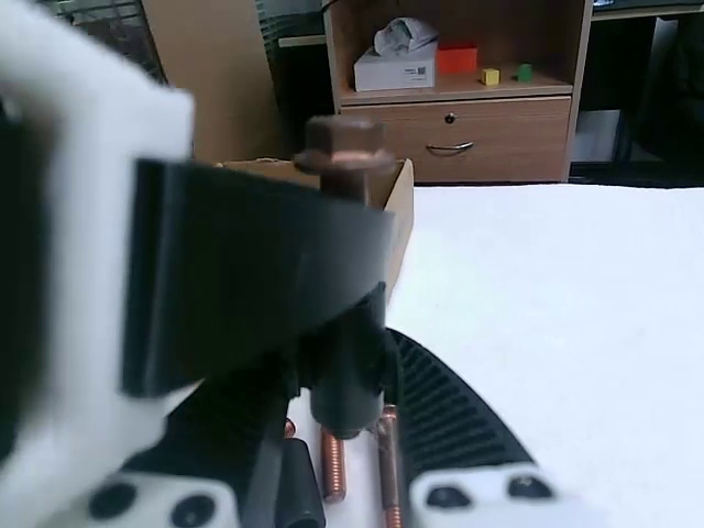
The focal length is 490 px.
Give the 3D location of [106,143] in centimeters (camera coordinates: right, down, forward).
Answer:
(-2.5, -1.2, 4.8)

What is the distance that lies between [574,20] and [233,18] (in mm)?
760

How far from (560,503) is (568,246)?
288mm

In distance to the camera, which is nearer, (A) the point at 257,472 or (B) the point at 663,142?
(A) the point at 257,472

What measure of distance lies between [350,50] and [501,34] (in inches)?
14.79

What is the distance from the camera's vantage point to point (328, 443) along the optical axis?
0.687 ft

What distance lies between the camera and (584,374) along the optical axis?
0.239 m

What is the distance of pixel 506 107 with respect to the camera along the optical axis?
1051mm

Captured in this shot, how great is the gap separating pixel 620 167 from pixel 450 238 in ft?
5.657

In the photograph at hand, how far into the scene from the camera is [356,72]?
3.760ft

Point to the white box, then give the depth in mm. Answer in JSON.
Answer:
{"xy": [394, 68], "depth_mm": 1124}

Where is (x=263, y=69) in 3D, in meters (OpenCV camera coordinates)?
(-0.260, -0.511, 1.306)

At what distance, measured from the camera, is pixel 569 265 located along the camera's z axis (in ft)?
1.039

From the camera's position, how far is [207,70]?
1184mm

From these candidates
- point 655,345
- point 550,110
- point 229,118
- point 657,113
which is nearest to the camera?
point 655,345

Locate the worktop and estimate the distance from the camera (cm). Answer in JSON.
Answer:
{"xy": [572, 297], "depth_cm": 29.0}

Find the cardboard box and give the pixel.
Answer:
[400, 216]

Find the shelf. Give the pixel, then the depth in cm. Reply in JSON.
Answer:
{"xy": [550, 90], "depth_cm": 102.1}

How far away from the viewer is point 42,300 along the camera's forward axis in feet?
0.158

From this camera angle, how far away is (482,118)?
3.528 feet

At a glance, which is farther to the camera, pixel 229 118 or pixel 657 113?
pixel 657 113
